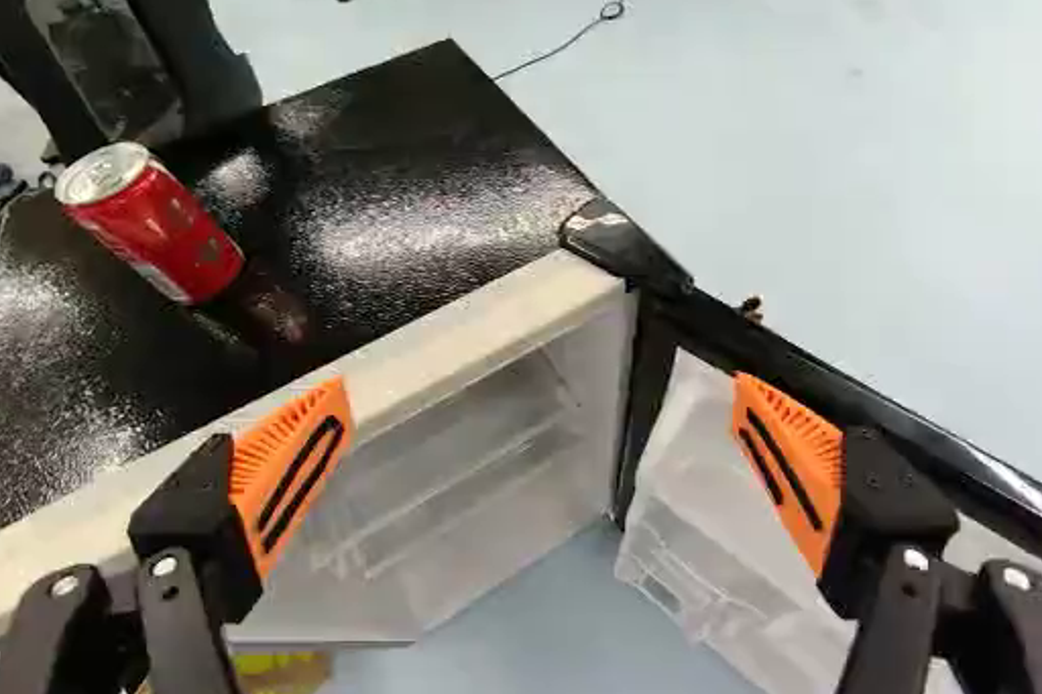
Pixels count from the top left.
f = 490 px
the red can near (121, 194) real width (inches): 2.3
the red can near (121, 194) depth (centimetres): 27.9
